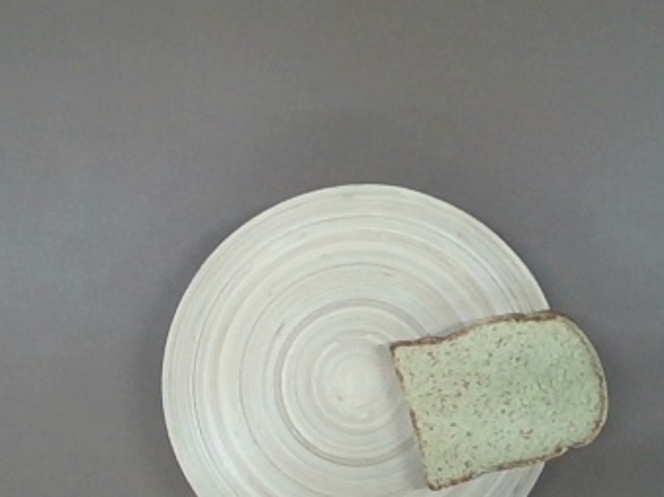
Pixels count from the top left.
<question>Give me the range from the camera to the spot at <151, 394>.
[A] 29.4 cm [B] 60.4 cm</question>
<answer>B</answer>
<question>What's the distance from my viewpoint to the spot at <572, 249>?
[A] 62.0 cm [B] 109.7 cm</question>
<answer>A</answer>
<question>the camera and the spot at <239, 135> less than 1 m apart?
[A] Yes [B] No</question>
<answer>A</answer>
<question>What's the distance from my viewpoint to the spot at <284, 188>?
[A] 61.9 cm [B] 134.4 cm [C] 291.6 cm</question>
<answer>A</answer>
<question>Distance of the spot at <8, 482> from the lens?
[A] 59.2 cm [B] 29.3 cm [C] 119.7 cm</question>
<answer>A</answer>
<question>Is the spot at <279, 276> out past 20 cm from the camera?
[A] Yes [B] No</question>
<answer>A</answer>
